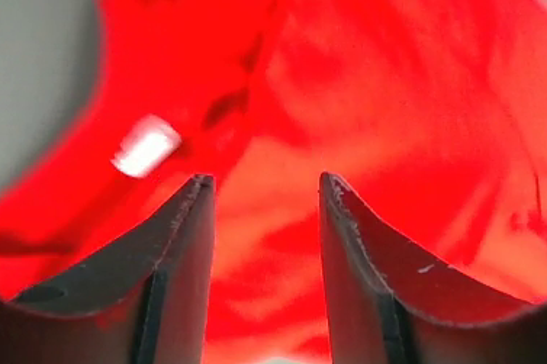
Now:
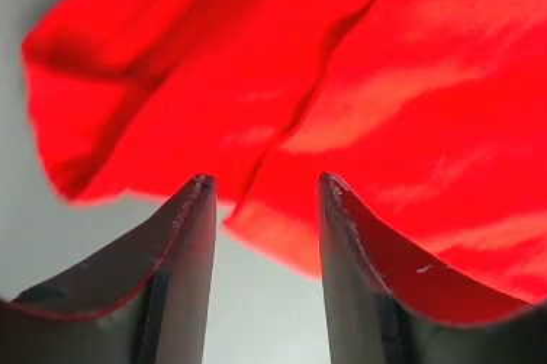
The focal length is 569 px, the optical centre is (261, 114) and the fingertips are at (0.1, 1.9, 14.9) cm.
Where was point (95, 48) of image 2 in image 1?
[22, 232]
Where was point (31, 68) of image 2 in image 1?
out of view
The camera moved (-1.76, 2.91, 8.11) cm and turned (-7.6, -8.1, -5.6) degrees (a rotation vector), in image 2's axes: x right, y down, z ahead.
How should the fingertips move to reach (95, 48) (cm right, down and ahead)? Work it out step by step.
In image 1: (22, 232)
Lens distortion: small
With the camera's turn undone = (22, 232) rotated by (7.6, 8.1, 5.6) degrees = (109, 133)
Disparity in y = 133 - 48 = 85 px
Pixels from centre = 133 - 114 = 19 px
Depth = (focal length * move down - pixels from centre * move ahead) / disparity = (569 * 2.91 - 19 * 8.11) / 85 = (1655.79 - 154.09) / 85 = 1501.7 / 85 = 17.7 cm
Right of the camera = (x - centre x) * depth / focal length = (95 - 261) * 17.7 / 569 = -5.2 cm
Down from the camera = (y - centre y) * depth / focal length = (48 - 114) * 17.7 / 569 = -2.1 cm
From the fingertips = (right, down, depth) - fingertips = (-5.2, -2.1, 17.7) - (0.1, 1.9, 14.9) = (-5.3, -4.0, 2.8) cm
Would closing now pinch that exact spot? no
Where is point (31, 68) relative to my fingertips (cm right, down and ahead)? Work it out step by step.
In image 1: out of view, so can't triangulate
Depth: about 17.2 cm
Right of the camera = (x - centre x) * depth / focal length = (31 - 261) * 17.2 / 569 = -7.0 cm
Down from the camera = (y - centre y) * depth / focal length = (68 - 114) * 17.2 / 569 = -1.4 cm
From the fingertips = (right, down, depth) - fingertips = (-7.0, -1.4, 17.2) - (0.1, 1.9, 14.9) = (-7.1, -3.3, 2.3) cm
Would closing now pinch that exact spot? no
